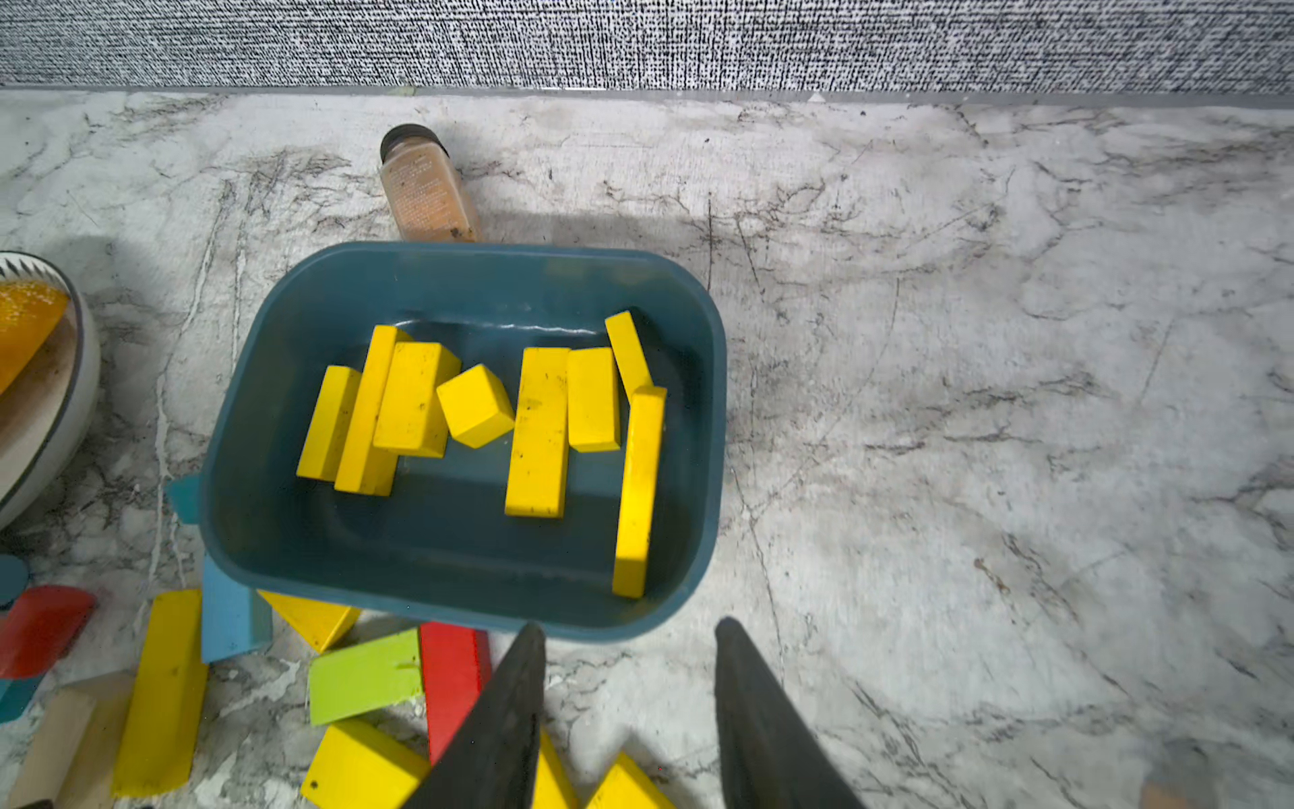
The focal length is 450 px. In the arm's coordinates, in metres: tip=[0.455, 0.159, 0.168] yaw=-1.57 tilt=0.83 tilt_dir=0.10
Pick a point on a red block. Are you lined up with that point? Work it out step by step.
Red block: pixel (455, 650)
Spot straight below the gripper: (656, 616)
Error right in the picture ≈ -0.105 m
Error up in the picture ≈ -0.019 m
Picture right, in the arm's axes = (cos(yaw), sin(yaw)) = (cos(-1.57), sin(-1.57)) = (0.001, -1.000)
Picture up, in the arm's axes = (-sin(yaw), cos(yaw)) = (1.000, 0.001)
Move = error right × picture right + error up × picture up = -0.105 × (0.001, -1.000) + (-0.019) × (1.000, 0.001) = (-0.019, 0.105) m
New position = tip + move = (0.455, 0.159) + (-0.019, 0.105) = (0.436, 0.264) m
Distance to move = √((-0.019)² + 0.105²) = 0.107 m
Lined up (within 0.02 m)? 0.107 ≥ 0.02, so no
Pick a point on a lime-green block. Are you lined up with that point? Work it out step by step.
Lime-green block: pixel (371, 675)
Spot straight below the gripper: (656, 616)
Error right in the picture ≈ -0.149 m
Error up in the picture ≈ -0.032 m
Picture right, in the arm's axes = (cos(yaw), sin(yaw)) = (cos(-1.57), sin(-1.57)) = (0.001, -1.000)
Picture up, in the arm's axes = (-sin(yaw), cos(yaw)) = (1.000, 0.001)
Move = error right × picture right + error up × picture up = -0.149 × (0.001, -1.000) + (-0.032) × (1.000, 0.001) = (-0.032, 0.149) m
New position = tip + move = (0.455, 0.159) + (-0.032, 0.149) = (0.423, 0.308) m
Distance to move = √((-0.032)² + 0.149²) = 0.152 m
Lined up (within 0.02 m)? 0.152 ≥ 0.02, so no
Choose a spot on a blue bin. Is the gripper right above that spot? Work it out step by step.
Blue bin: pixel (424, 554)
Spot straight below the gripper: (656, 616)
Error right in the picture ≈ -0.134 m
Error up in the picture ≈ 0.024 m
Picture right, in the arm's axes = (cos(yaw), sin(yaw)) = (cos(-1.57), sin(-1.57)) = (0.001, -1.000)
Picture up, in the arm's axes = (-sin(yaw), cos(yaw)) = (1.000, 0.001)
Move = error right × picture right + error up × picture up = -0.134 × (0.001, -1.000) + 0.024 × (1.000, 0.001) = (0.024, 0.134) m
New position = tip + move = (0.455, 0.159) + (0.024, 0.134) = (0.479, 0.293) m
Distance to move = √(0.024² + 0.134²) = 0.136 m
Lined up (within 0.02 m)? 0.136 ≥ 0.02, so no
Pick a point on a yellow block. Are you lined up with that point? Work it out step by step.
Yellow block: pixel (411, 431)
Spot straight below the gripper: (656, 616)
Error right in the picture ≈ -0.134 m
Error up in the picture ≈ 0.083 m
Picture right, in the arm's axes = (cos(yaw), sin(yaw)) = (cos(-1.57), sin(-1.57)) = (0.001, -1.000)
Picture up, in the arm's axes = (-sin(yaw), cos(yaw)) = (1.000, 0.001)
Move = error right × picture right + error up × picture up = -0.134 × (0.001, -1.000) + 0.083 × (1.000, 0.001) = (0.083, 0.134) m
New position = tip + move = (0.455, 0.159) + (0.083, 0.134) = (0.538, 0.293) m
Distance to move = √(0.083² + 0.134²) = 0.158 m
Lined up (within 0.02 m)? 0.158 ≥ 0.02, so no
